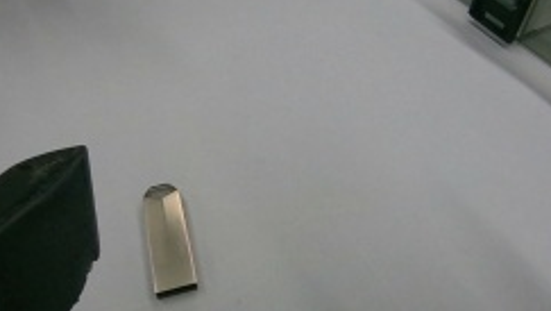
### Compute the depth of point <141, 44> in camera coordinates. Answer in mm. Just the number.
226

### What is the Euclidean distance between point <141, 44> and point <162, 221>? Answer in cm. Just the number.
9.9

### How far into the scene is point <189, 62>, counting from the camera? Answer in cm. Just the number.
21.8

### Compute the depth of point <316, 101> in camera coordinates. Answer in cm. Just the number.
20.3

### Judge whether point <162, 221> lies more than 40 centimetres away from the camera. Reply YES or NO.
NO

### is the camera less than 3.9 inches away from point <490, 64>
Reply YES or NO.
NO

